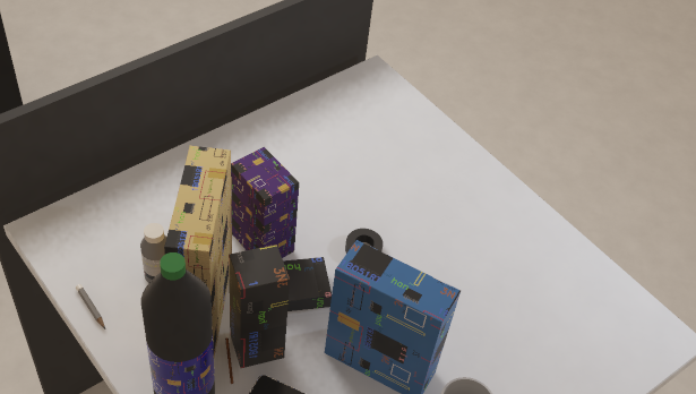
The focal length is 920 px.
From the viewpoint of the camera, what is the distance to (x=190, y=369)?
3.951 ft

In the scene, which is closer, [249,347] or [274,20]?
[249,347]

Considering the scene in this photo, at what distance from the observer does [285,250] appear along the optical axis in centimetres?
149.4

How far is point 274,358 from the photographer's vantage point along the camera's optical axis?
4.496 feet

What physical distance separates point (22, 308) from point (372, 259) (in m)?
0.826

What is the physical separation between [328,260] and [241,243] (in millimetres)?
146

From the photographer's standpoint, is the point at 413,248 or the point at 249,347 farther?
the point at 413,248

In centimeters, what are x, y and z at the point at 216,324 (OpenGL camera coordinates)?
(-19.4, -18.8, -135.2)

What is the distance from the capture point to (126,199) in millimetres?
1556

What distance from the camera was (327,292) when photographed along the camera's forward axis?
4.692 ft

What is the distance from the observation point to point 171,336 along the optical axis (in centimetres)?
113.7

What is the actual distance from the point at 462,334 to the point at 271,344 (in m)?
0.307

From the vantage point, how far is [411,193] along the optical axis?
1625mm

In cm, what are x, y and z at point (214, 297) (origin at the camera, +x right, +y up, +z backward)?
(-18.7, -14.0, -128.3)

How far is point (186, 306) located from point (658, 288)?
1.636 metres

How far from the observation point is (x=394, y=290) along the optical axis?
3.997 ft
